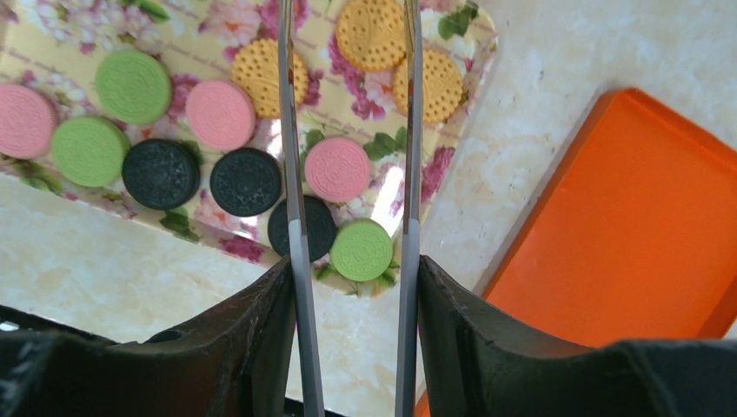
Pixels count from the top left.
the pink cookie at (337, 169) distance to camera (inches) ... 10.1
depth at the spot at (607, 97) (inches) ... 10.8
camera range to the spot at (350, 114) (inches) ... 10.1
